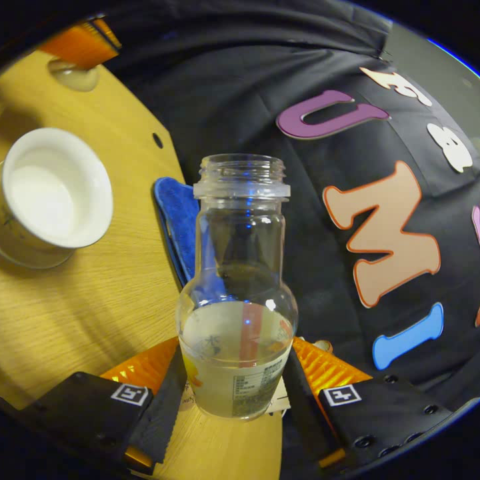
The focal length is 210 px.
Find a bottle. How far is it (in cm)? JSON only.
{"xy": [237, 309], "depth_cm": 8.6}
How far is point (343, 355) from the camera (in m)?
0.470
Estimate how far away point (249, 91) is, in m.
0.558
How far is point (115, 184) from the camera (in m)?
0.274
